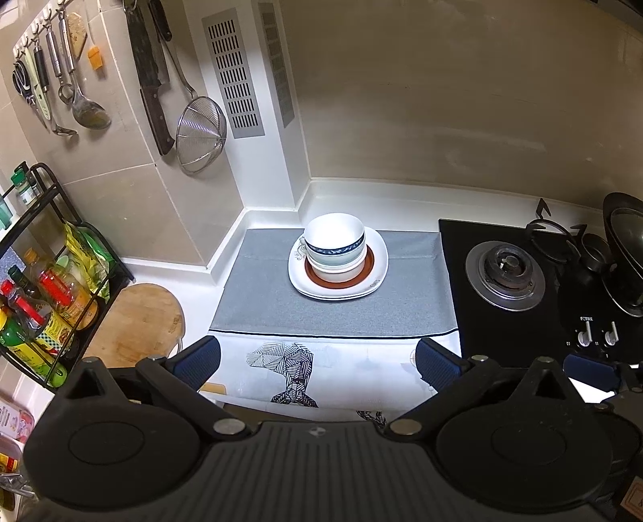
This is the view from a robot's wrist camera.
- distance between the grey mat at [281, 305] and the strainer at [201, 131]: 39.3 cm
- Euclidean distance the wooden board at [137, 322] to the black gas hob at [506, 278]: 86.0 cm
- front-most of the strainer at [201, 131], the grey mat at [281, 305]: the strainer
